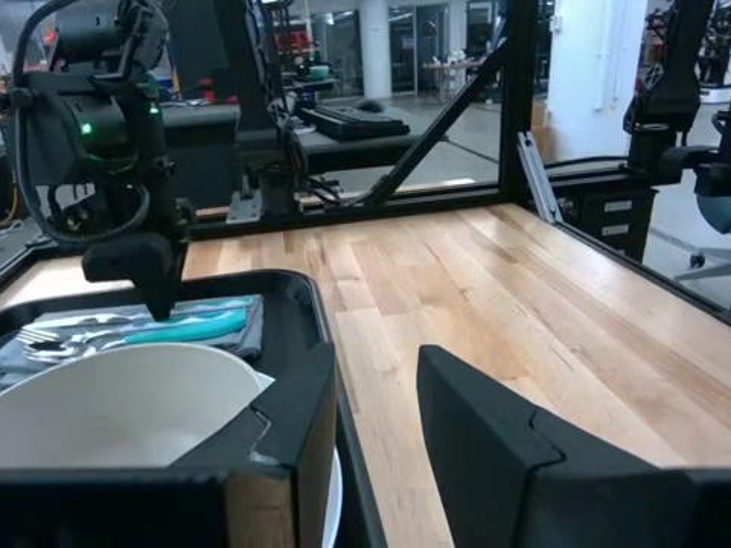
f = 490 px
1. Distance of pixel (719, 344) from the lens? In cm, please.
42.5 cm.
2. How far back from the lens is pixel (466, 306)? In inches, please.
19.4 in.
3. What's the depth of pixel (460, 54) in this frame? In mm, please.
4452 mm.
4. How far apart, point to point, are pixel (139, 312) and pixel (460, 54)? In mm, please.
4572 mm.
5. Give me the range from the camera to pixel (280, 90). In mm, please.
679 mm.
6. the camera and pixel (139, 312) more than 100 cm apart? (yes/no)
No.
